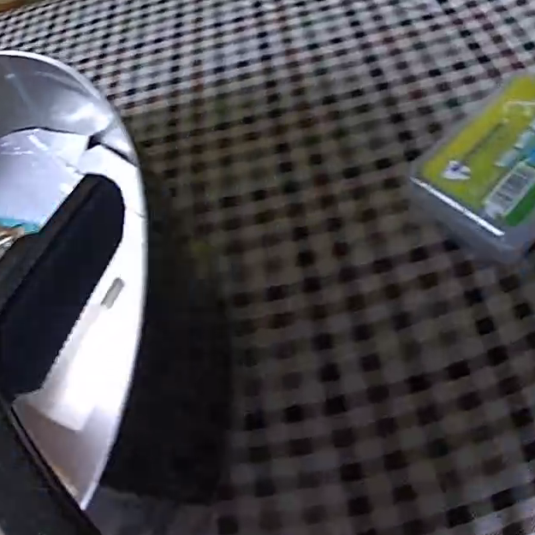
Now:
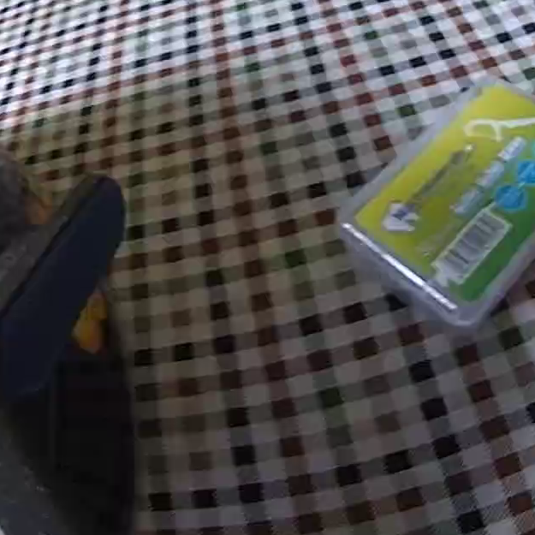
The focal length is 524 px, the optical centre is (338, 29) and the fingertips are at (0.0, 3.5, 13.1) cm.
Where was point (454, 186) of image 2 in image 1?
[496, 147]
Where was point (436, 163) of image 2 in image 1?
[481, 132]
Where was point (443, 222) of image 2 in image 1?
[489, 172]
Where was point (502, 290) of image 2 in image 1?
out of view
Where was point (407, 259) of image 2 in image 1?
[463, 199]
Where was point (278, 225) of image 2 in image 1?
[351, 191]
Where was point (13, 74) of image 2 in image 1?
[96, 80]
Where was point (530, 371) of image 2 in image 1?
out of view
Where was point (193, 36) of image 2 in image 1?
[265, 47]
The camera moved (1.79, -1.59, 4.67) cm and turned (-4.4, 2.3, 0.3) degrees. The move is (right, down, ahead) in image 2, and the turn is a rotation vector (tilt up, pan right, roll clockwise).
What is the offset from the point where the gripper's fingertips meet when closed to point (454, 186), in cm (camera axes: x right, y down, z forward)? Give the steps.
Match in image 1: (496, 147)
Lens distortion: small
Without the rotation = (496, 147) rotated by (4.4, -2.3, -0.3) degrees = (472, 104)
Shift in y = 104 - 186 = -82 px
Pixels from centre = 104 - 29 = 75 px
Depth = (focal length · move down - pixels from centre · move ahead) / shift = (524 · (-1.59) - 75 · 4.67) / (-82) = (-833.16 - 350.25) / (-82) = -1183.41 / (-82) = 14.4 cm
Right of the camera ≈ 3.3 cm
Down from the camera ≈ 4.5 cm
From the fingertips = (right, down, depth) - fingertips = (3.3, 4.5, 14.4) - (0.0, 3.5, 13.1) = (3.3, 1.0, 1.3) cm
Would closing now pinch that exact spot? maybe
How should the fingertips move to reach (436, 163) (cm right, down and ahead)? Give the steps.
Match in image 1: (481, 132)
Lens distortion: small
Without the rotation = (481, 132) rotated by (4.4, -2.3, -0.3) degrees = (457, 89)
Shift in y = 89 - 163 = -74 px
Pixels from centre = 89 - 29 = 60 px
Depth = (focal length · move down - pixels from centre · move ahead) / shift = (524 · (-1.59) - 60 · 4.67) / (-74) = (-833.16 - 280.2) / (-74) = -1113.36 / (-74) = 15.0 cm
Right of the camera ≈ 2.9 cm
Down from the camera ≈ 4.0 cm
From the fingertips = (right, down, depth) - fingertips = (2.9, 4.0, 15.0) - (0.0, 3.5, 13.1) = (2.9, 0.5, 1.9) cm
Would closing now pinch that exact spot? no
